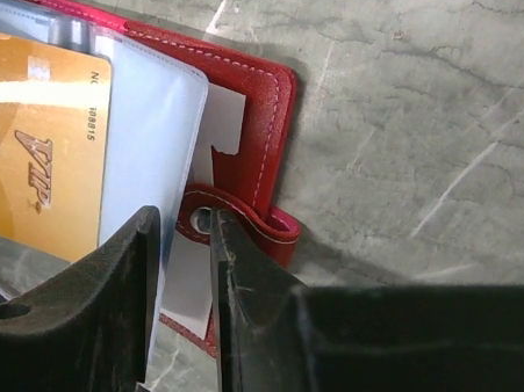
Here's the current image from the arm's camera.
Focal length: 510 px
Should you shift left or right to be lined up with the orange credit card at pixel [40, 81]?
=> left
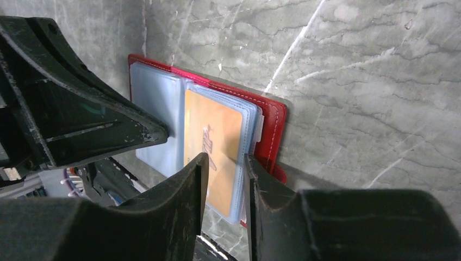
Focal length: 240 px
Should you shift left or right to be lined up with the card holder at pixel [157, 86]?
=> left
